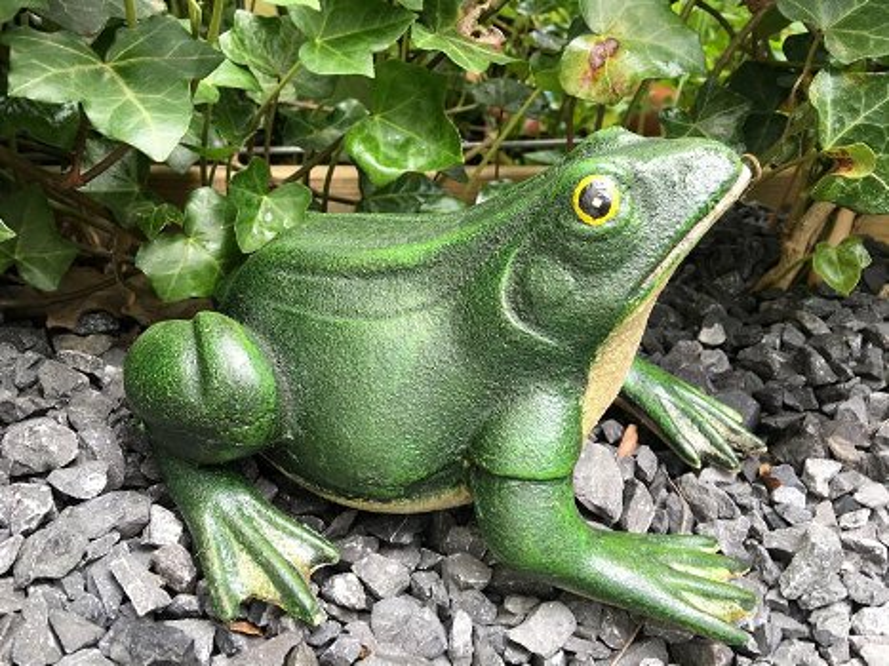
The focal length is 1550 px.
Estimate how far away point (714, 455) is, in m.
0.676
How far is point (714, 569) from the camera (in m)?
0.602
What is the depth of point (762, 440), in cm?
71.2
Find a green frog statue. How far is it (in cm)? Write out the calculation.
Position in the image: (452, 381)
Edges: (155, 444), (743, 187)
Size in pixels = √((743 − 155)² + (444 − 187)²) = 642 px
True size ≈ 24.1 cm
Depth = focal length × true size ÷ size in pixels = 1550 × 24.1 ÷ 642 = 58.2 cm
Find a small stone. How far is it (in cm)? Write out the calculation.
Position in the image: (113, 514)
Edges: (73, 518), (149, 509)
Size in pixels = √((149 − 73)² + (518 − 509)²) = 77 px
True size ≈ 3.0 cm
Depth = focal length × true size ÷ size in pixels = 1550 × 3.0 ÷ 77 = 60.4 cm
